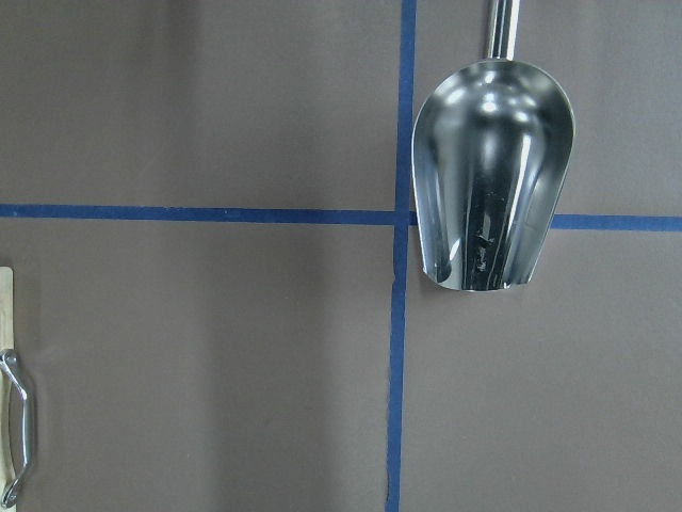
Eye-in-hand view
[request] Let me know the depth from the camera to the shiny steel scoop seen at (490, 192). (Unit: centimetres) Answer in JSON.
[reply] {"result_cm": 31.5}
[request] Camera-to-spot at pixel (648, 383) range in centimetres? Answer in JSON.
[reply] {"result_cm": 33.9}
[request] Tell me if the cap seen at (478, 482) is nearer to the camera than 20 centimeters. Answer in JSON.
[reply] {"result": null}
